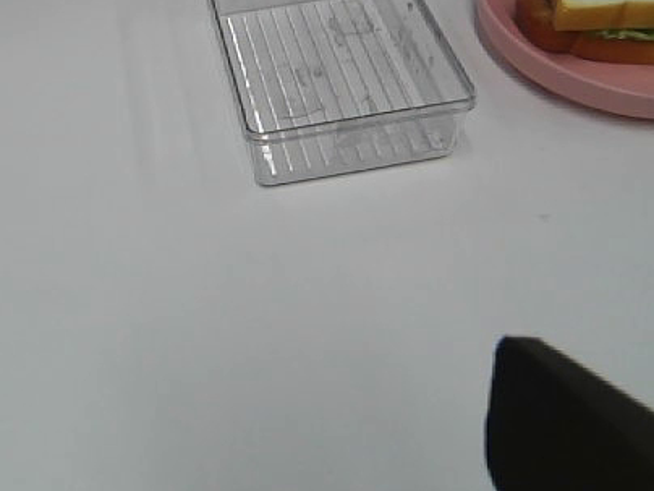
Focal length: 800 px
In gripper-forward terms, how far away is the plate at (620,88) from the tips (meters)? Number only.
0.364
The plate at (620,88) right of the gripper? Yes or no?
Yes
